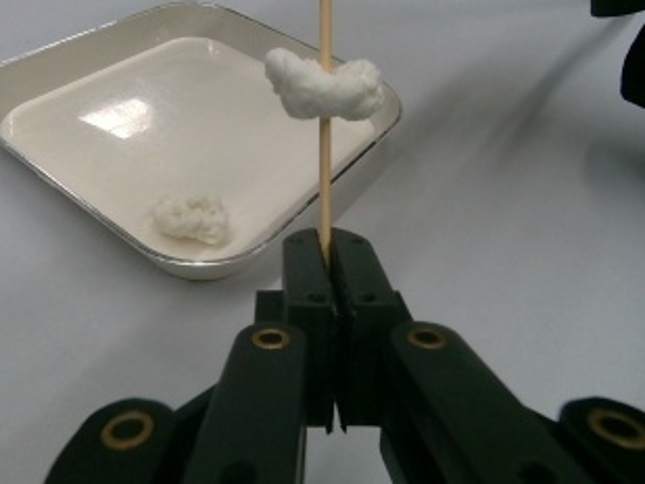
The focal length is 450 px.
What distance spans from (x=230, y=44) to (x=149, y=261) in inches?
6.17

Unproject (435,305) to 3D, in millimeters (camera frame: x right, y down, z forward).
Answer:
(40, 23, 169)

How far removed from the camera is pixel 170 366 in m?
0.134

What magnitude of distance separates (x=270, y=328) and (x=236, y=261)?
0.073m

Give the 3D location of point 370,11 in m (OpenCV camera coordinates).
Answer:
(0.034, -0.166, 0.330)

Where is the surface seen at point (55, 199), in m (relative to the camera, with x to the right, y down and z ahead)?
(-0.104, -0.017, 0.166)

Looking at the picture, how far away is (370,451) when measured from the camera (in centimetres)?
13.1

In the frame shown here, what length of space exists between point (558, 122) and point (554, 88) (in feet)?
0.128

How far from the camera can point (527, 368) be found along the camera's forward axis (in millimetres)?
159

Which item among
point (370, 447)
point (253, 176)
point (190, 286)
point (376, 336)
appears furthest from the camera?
point (253, 176)

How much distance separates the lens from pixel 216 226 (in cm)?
15.9

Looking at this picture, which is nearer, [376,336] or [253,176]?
[376,336]

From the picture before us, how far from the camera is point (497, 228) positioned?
20.2cm

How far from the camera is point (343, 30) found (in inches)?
11.92

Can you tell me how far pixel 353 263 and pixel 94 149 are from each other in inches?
5.81

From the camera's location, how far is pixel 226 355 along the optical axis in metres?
0.140

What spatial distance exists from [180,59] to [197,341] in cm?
17.0

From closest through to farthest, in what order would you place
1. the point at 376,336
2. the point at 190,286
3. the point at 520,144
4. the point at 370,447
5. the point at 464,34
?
the point at 376,336, the point at 370,447, the point at 190,286, the point at 520,144, the point at 464,34

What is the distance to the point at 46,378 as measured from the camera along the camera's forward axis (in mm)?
124

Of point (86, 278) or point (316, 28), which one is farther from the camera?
point (316, 28)

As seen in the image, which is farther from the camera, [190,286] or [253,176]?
[253,176]

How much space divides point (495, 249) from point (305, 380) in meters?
0.151

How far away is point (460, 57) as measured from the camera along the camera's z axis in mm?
304
